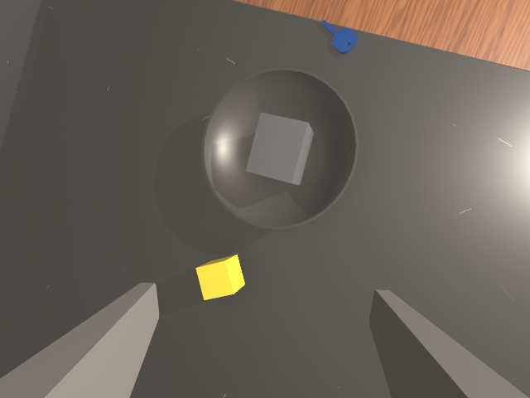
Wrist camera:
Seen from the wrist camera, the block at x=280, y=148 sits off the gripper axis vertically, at 1.6 centimeters up.
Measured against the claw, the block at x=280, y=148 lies right.
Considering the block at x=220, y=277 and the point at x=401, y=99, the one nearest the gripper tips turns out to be the block at x=220, y=277.
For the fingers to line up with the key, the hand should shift 8.6 centimeters right.
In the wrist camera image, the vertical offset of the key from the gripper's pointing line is 13.3 centimeters up.
